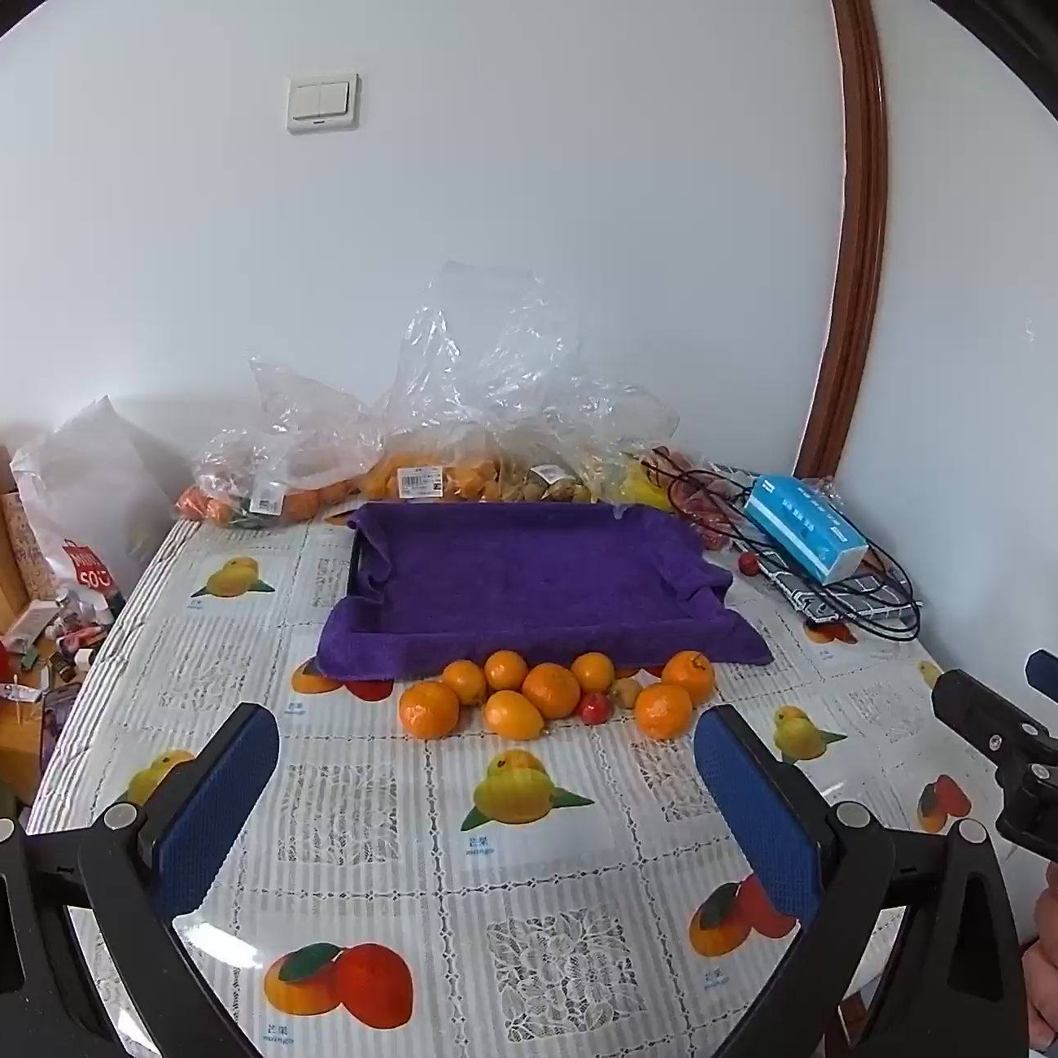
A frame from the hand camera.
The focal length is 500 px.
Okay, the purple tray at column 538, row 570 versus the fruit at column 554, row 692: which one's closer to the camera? fruit
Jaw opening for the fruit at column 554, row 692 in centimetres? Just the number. 4.2
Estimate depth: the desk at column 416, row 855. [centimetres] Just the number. 25.6
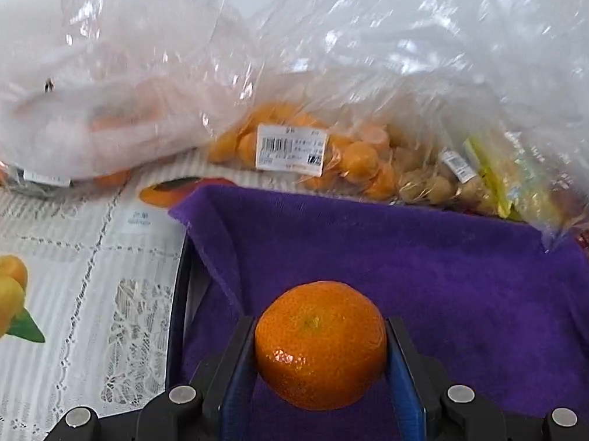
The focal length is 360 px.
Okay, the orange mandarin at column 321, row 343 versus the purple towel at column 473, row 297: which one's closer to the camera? orange mandarin
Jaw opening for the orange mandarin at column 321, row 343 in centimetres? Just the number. 3.9
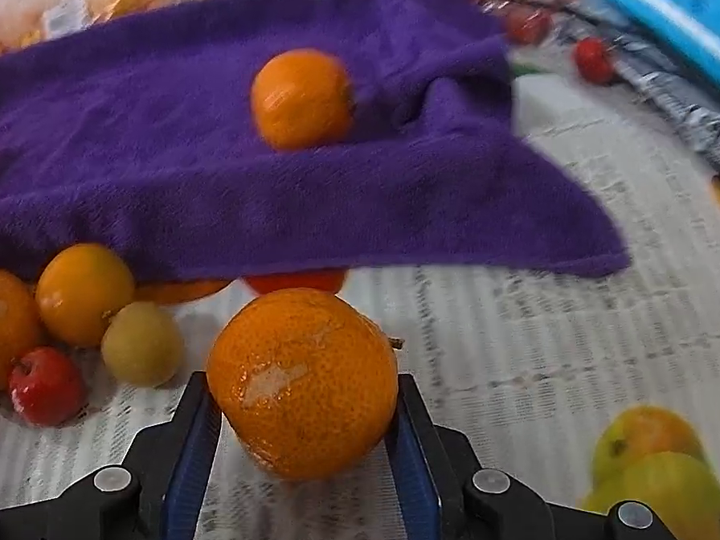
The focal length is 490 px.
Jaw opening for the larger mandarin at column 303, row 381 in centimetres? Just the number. 3.7
